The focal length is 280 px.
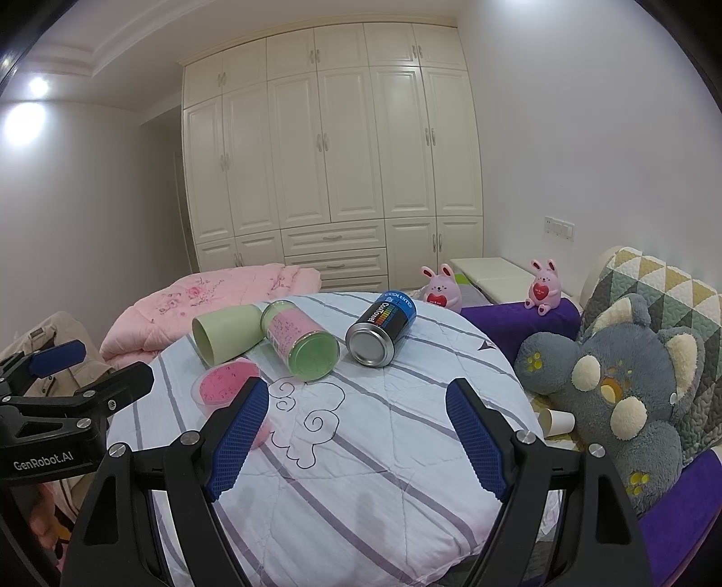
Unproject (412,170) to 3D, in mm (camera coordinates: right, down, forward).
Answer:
(416, -1027, 1844)

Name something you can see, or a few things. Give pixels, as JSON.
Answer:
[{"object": "plush", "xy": [618, 384]}]

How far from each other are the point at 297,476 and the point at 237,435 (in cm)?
15.3

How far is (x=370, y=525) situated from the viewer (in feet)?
0.501

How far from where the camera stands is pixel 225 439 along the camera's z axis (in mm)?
72

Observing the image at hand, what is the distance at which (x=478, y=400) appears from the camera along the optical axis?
0.093 meters

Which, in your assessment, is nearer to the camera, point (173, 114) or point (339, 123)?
point (339, 123)

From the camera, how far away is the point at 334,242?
2.068 metres

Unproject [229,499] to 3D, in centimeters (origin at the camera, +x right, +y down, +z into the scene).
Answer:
(-10.3, 15.4, 17.1)

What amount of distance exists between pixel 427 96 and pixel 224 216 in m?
1.843

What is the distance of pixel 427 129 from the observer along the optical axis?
1.707 m

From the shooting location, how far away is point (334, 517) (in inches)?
6.32

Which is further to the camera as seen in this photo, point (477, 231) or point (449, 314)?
point (477, 231)

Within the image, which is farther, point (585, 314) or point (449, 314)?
point (585, 314)

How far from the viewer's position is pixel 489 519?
0.142 m

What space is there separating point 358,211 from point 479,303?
121.3cm

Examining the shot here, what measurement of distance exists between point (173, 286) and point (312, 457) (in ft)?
4.937

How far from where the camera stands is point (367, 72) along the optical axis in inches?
59.98
